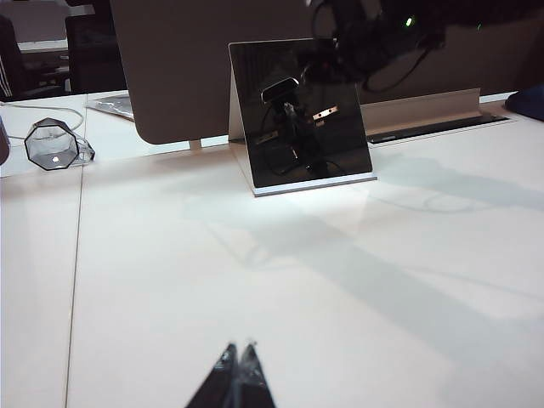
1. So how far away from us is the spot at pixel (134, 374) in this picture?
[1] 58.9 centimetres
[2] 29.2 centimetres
2
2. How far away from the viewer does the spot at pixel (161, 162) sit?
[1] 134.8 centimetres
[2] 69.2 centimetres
2
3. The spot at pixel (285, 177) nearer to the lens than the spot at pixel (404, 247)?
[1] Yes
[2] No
2
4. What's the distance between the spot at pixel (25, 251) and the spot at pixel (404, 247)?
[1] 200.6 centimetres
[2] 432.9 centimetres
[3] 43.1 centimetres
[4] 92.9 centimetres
3
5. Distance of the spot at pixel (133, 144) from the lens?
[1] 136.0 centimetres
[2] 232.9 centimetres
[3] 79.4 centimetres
3
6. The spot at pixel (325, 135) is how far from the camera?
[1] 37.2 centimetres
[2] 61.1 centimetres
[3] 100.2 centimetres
2
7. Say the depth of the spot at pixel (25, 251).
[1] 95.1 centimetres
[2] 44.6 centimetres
2
